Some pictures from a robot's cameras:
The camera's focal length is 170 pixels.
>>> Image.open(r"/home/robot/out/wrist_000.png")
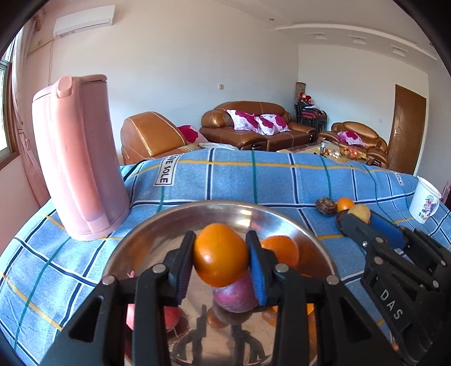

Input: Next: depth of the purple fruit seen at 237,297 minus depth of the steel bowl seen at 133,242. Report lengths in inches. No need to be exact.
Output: -2 in.
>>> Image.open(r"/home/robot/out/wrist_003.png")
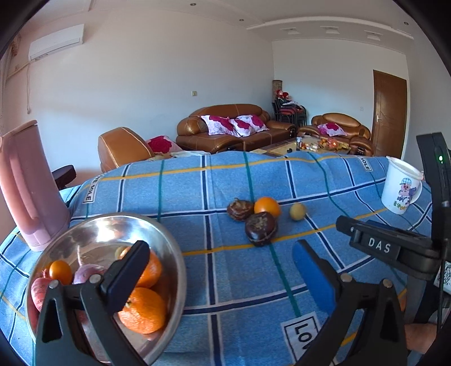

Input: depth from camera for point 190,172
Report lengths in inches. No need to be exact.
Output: 12 in.
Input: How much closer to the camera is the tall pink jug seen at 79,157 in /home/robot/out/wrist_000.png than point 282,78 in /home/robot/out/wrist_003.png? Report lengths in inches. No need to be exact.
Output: 135 in.
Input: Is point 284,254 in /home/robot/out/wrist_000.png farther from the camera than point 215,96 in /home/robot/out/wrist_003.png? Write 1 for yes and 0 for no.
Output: 0
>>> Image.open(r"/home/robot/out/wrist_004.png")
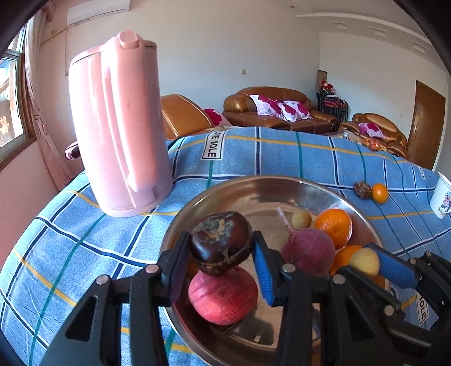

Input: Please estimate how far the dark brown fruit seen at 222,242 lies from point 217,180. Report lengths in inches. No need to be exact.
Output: 7 in.
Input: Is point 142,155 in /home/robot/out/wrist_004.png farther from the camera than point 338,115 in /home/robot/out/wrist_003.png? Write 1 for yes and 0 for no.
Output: 0
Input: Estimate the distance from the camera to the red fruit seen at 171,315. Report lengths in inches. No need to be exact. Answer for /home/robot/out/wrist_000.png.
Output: 4 in.
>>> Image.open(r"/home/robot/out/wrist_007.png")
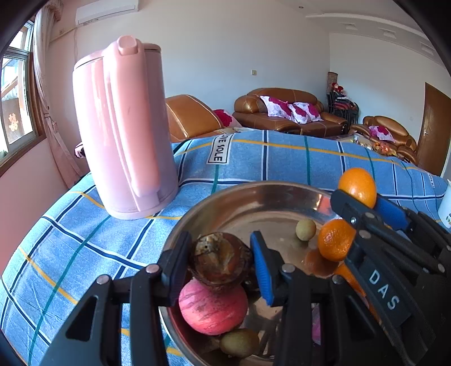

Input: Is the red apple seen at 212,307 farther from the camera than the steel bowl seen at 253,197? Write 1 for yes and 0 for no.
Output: 0
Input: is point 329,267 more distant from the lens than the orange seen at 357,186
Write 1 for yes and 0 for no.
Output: 1
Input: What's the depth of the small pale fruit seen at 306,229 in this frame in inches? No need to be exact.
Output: 7 in.
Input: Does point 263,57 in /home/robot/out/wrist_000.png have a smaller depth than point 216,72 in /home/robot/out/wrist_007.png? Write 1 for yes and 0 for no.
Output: 0
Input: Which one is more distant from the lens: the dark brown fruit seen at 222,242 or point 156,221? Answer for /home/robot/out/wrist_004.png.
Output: Point 156,221.
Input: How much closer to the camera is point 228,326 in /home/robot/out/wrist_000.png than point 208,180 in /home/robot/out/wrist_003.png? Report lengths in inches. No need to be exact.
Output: 7 in.
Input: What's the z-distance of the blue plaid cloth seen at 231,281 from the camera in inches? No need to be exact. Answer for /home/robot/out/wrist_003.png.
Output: 7 in.
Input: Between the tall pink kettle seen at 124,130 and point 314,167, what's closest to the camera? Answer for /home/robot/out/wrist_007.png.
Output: The tall pink kettle seen at 124,130.
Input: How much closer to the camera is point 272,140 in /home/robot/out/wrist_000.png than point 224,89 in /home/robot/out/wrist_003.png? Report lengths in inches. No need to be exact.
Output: 24 in.
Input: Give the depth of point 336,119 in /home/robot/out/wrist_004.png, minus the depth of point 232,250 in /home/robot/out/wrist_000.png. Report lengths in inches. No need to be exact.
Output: 103 in.
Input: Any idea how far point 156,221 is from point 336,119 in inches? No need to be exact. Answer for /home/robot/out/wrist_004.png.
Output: 151 in.
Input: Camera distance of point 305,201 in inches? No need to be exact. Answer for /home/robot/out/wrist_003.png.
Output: 11 in.
